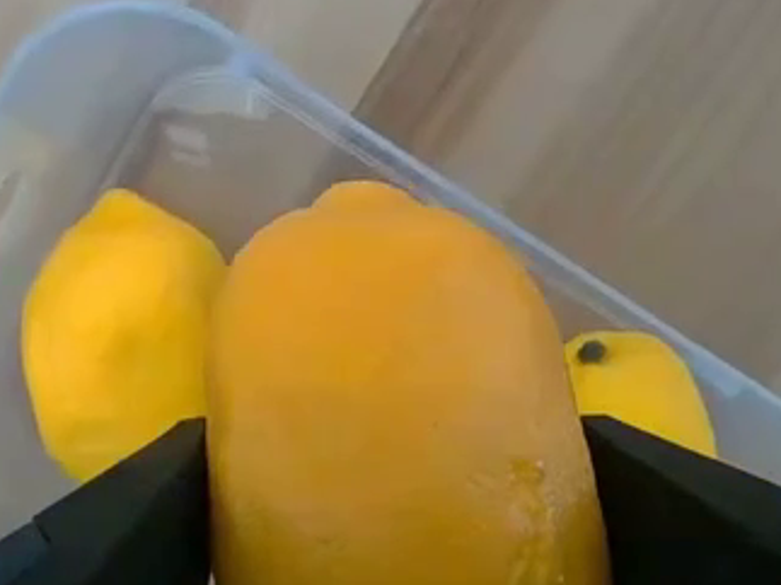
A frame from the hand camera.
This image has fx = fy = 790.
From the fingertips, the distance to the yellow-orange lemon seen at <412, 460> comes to 2.8 centimetres.
